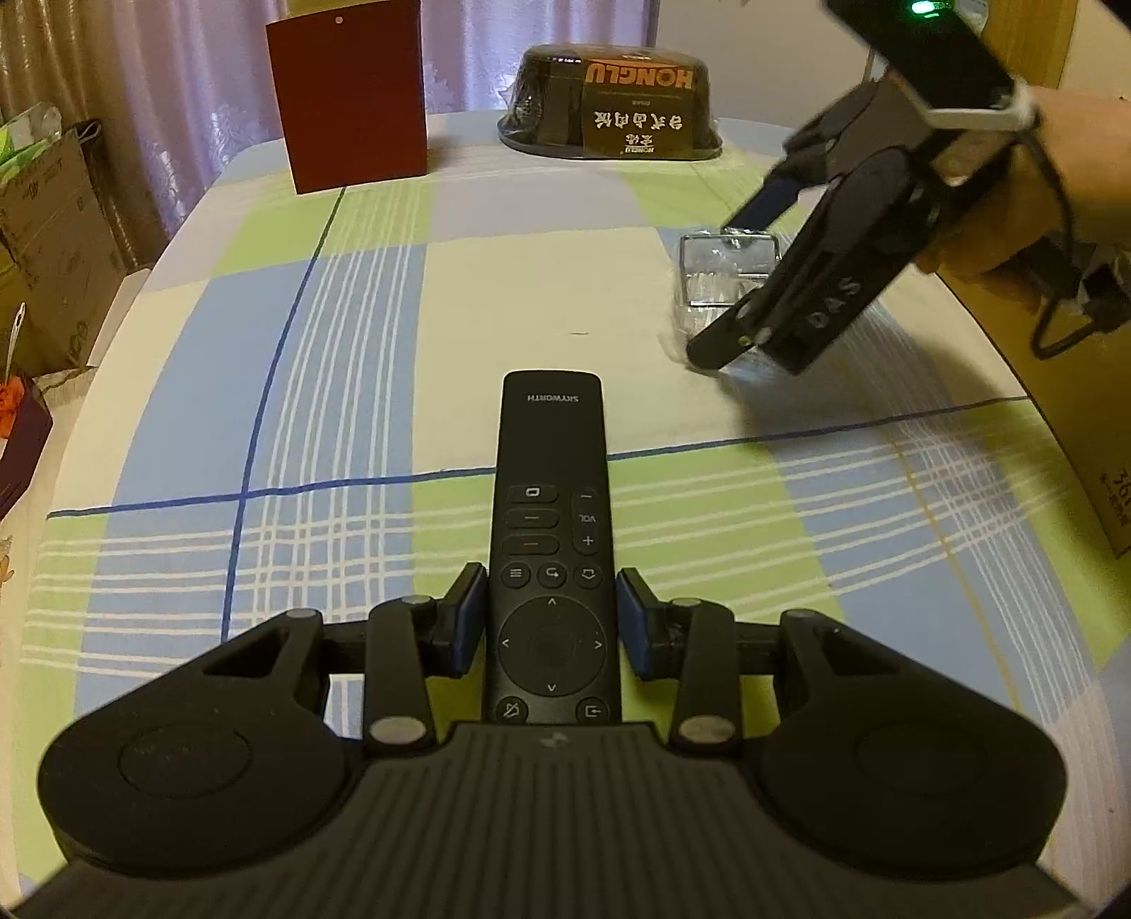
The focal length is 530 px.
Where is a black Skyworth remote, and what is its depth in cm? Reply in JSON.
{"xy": [551, 617], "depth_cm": 14.2}
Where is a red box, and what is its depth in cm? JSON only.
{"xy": [347, 71], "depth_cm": 27.0}
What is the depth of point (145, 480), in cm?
18.2
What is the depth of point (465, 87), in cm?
109.4
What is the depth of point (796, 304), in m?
0.16
